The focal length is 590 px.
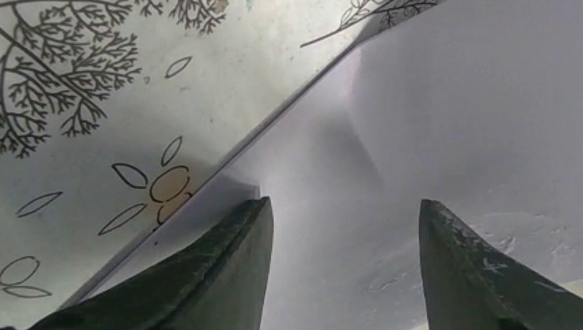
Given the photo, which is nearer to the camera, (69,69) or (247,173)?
(69,69)

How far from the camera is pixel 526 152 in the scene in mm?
153

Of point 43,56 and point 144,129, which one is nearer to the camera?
point 43,56

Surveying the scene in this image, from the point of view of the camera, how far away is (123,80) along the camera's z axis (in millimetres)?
101

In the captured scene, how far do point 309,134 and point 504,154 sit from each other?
0.174 feet

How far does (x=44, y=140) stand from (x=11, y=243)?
21 mm

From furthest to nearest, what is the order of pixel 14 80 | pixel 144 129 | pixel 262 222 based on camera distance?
pixel 262 222 → pixel 144 129 → pixel 14 80

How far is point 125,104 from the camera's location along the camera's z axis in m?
0.104

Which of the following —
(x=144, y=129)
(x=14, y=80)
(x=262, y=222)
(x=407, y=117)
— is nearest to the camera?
(x=14, y=80)

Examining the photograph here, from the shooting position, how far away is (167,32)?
10.1 centimetres

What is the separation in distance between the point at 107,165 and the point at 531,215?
115 mm

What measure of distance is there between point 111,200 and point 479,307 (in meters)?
0.071

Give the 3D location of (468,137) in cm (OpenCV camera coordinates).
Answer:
(4.8, -0.7, 15.4)

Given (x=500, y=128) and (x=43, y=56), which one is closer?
(x=43, y=56)

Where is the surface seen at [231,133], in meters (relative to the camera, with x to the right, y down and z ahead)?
(-0.013, -0.007, 0.130)

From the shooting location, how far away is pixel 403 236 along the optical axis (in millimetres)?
176

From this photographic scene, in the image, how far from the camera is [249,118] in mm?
130

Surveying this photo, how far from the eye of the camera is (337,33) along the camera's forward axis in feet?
0.441

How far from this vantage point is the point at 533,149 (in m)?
0.152

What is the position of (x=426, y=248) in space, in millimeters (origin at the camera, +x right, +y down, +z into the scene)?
(29, 18, 126)

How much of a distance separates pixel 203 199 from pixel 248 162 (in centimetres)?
1.3

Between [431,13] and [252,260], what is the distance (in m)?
0.076

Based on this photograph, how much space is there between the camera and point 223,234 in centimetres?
11.6
